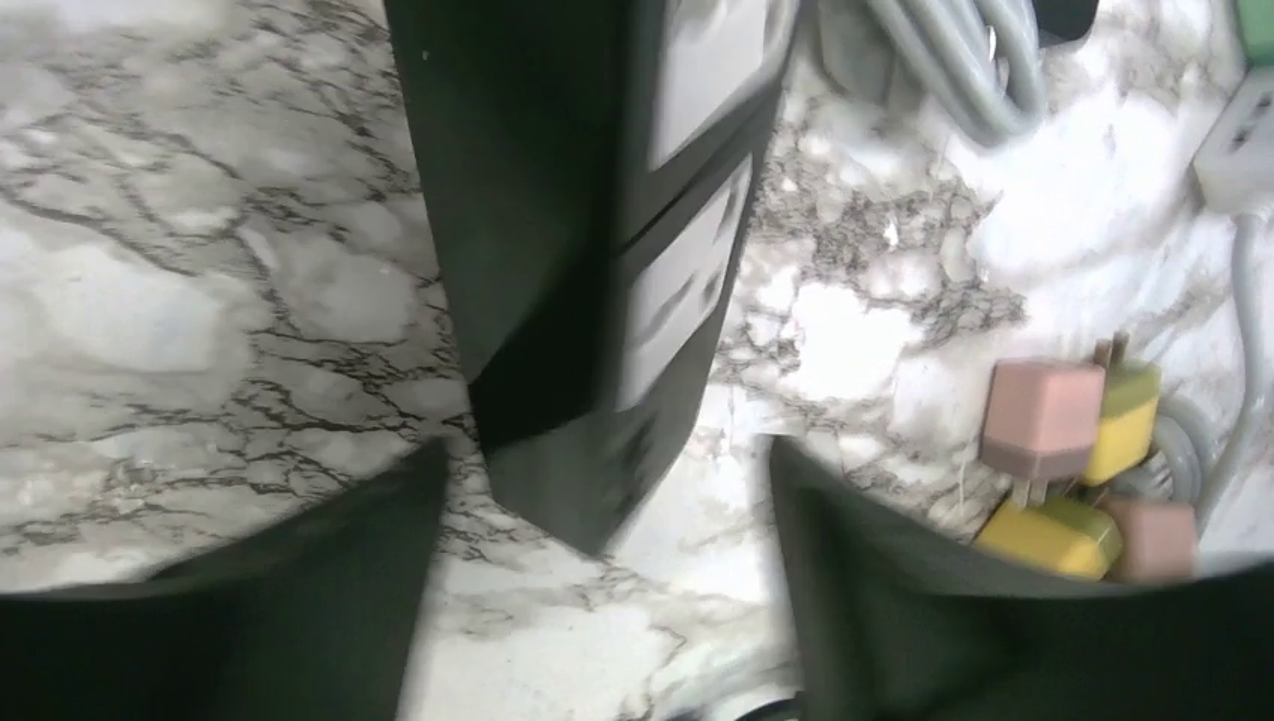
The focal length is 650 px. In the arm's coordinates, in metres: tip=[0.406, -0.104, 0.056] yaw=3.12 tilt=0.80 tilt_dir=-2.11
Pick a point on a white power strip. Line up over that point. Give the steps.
White power strip: pixel (1235, 150)
Spot straight below the gripper: (551, 410)
Offset right in the picture ~ 0.319 m
Offset up in the picture ~ 0.087 m
Picture right, in the arm's axes = (cos(yaw), sin(yaw)) = (cos(3.12), sin(3.12)) = (-1.000, 0.022)
Picture up, in the arm's axes = (-sin(yaw), cos(yaw)) = (-0.022, -1.000)
Move = offset right * picture right + offset up * picture up = 0.319 * (-1.000, 0.022) + 0.087 * (-0.022, -1.000) = (-0.321, -0.080) m
Goal = tip + move = (0.406, -0.104) + (-0.321, -0.080) = (0.085, -0.184) m
Distance to move = sqrt((-0.321)**2 + (-0.080)**2) = 0.331 m
Lined up before the move (within 0.02 m)? 0.331 >= 0.02, so no
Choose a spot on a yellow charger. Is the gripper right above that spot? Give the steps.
Yellow charger: pixel (1130, 398)
Spot straight below the gripper: (551, 410)
Offset right in the picture ~ 0.249 m
Offset up in the picture ~ -0.019 m
Picture right, in the arm's axes = (cos(yaw), sin(yaw)) = (cos(3.12), sin(3.12)) = (-1.000, 0.022)
Picture up, in the arm's axes = (-sin(yaw), cos(yaw)) = (-0.022, -1.000)
Move = offset right * picture right + offset up * picture up = 0.249 * (-1.000, 0.022) + (-0.019) * (-0.022, -1.000) = (-0.249, 0.024) m
Goal = tip + move = (0.406, -0.104) + (-0.249, 0.024) = (0.157, -0.080) m
Distance to move = sqrt((-0.249)**2 + 0.024**2) = 0.250 m
Lined up (within 0.02 m)? 0.250 >= 0.02, so no
